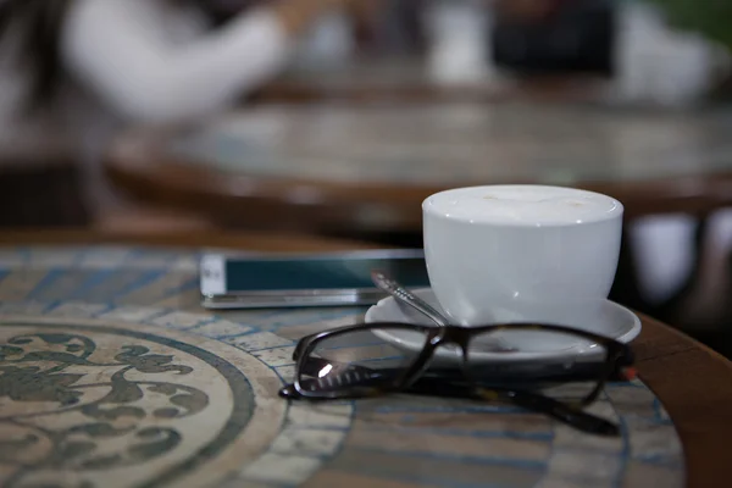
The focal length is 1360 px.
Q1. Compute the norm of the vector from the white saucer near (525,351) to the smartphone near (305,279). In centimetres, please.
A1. 19.1

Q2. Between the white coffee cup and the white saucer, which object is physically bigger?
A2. white saucer

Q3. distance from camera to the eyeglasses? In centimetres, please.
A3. 59.9

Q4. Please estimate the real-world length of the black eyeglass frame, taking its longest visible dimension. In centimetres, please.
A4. 14.5

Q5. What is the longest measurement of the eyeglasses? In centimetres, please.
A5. 15.1

